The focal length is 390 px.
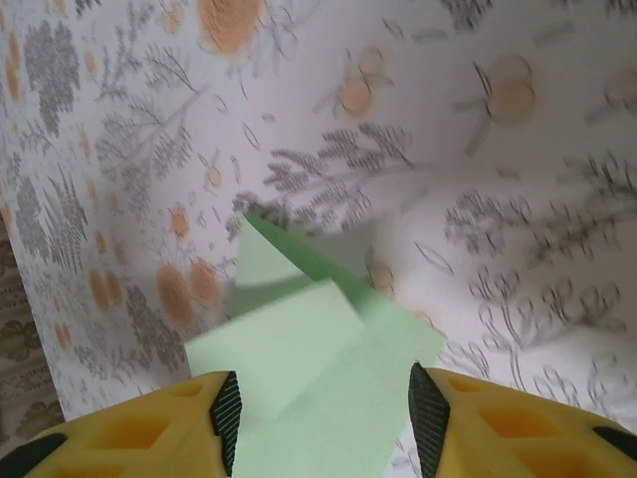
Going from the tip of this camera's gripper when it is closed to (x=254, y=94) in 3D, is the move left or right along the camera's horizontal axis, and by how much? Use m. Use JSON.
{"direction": "left", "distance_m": 0.028}

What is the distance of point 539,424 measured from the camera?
67mm

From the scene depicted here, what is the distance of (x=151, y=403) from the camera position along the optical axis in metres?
0.073

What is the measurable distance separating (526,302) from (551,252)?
15mm

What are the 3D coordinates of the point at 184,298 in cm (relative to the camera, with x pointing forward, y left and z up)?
(23.7, 8.3, -3.6)

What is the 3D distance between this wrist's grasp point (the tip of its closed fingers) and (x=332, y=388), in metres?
0.075

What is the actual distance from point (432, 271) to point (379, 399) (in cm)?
5.9

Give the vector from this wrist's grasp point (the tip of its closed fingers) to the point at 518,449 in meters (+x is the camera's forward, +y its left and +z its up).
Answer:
(-0.036, -0.028, 0.004)

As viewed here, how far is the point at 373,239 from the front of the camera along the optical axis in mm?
133

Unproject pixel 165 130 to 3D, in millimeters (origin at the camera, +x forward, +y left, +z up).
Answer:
(208, 84, 58)

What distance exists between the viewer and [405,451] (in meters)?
0.143

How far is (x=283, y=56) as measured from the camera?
14.2cm

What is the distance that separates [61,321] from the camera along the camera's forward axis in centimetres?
47.3

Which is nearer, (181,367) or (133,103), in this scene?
(133,103)

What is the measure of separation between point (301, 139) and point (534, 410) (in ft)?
0.366

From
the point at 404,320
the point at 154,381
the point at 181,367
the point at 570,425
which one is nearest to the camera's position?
the point at 570,425

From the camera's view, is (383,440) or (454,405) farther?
(383,440)

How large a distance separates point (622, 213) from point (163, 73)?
20.2 centimetres

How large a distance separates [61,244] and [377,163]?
398mm

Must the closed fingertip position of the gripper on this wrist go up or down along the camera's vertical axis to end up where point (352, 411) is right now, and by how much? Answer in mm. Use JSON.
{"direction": "down", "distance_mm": 35}

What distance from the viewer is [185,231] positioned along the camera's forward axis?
21.8 centimetres

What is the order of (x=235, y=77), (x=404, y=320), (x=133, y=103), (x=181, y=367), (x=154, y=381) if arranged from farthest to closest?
(x=154, y=381)
(x=181, y=367)
(x=133, y=103)
(x=235, y=77)
(x=404, y=320)

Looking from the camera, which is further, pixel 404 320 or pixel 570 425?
pixel 404 320

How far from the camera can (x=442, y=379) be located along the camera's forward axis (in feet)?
0.264

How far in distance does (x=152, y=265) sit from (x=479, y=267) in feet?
0.705

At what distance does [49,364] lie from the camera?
0.594 meters

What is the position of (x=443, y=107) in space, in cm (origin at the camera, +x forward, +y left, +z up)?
(10.7, -3.4, 3.6)
